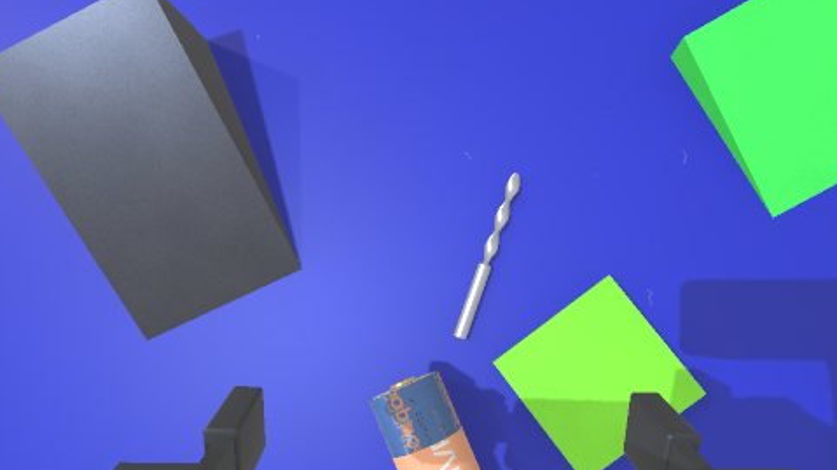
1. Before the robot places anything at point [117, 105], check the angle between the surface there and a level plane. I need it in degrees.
22
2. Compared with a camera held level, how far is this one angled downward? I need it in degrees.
78
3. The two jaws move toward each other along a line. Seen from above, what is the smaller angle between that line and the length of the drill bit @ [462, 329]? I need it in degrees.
71
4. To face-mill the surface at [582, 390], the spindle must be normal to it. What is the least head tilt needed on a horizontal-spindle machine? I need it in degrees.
90
